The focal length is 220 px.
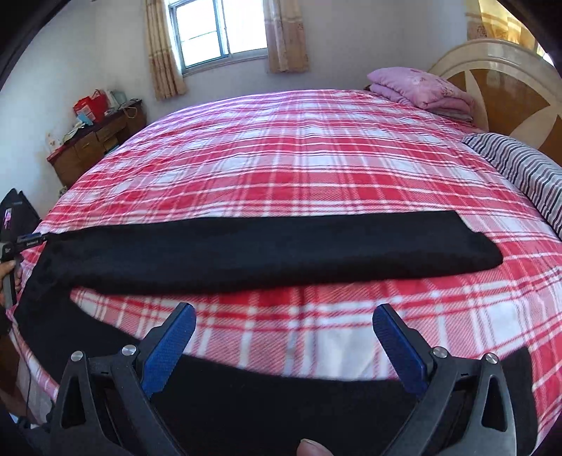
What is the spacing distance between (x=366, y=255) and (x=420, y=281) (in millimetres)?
60

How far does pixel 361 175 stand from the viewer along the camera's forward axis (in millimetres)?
331

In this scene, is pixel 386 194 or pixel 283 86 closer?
pixel 386 194

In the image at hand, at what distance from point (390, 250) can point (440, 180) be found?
25.6cm

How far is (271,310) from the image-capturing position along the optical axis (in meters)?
0.181

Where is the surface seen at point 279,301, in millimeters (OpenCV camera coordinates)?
(-3, 53, 187)

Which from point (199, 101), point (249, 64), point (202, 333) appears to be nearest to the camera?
point (202, 333)

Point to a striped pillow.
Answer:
(523, 168)

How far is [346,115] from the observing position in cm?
59.0

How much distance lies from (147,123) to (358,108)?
2528 mm

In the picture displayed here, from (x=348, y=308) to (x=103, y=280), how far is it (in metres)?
0.302

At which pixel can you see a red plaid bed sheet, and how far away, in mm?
(298, 168), 359 mm

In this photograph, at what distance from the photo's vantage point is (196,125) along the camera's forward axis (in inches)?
27.66

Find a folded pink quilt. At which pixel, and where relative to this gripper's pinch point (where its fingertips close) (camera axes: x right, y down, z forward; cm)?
(421, 88), offset (61.6, -71.9, 49.6)

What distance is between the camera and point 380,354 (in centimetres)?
13.1

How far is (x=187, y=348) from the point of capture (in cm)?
16.5

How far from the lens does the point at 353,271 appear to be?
186 millimetres

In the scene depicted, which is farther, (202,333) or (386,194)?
(386,194)

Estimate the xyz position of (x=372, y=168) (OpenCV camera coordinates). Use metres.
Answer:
(0.160, -0.130, 0.346)

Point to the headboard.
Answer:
(509,81)

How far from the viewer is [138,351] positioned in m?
0.063
